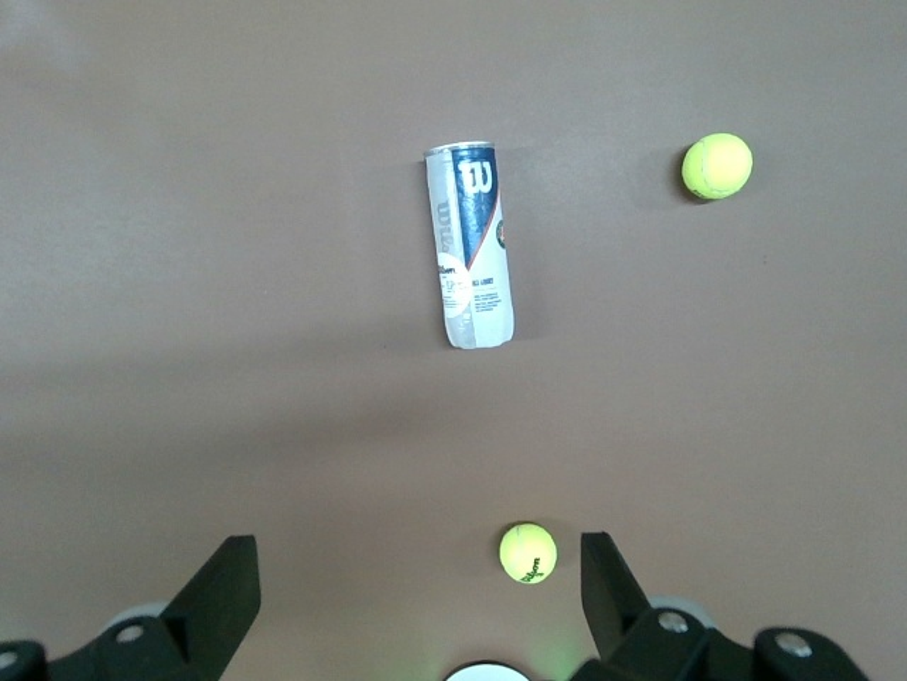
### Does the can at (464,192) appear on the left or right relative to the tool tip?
right

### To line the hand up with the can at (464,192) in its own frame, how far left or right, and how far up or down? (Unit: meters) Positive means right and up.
0.022, 0.164

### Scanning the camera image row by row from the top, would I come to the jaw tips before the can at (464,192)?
no

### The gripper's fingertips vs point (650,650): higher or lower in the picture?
higher

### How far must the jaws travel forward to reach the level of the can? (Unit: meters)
0.405

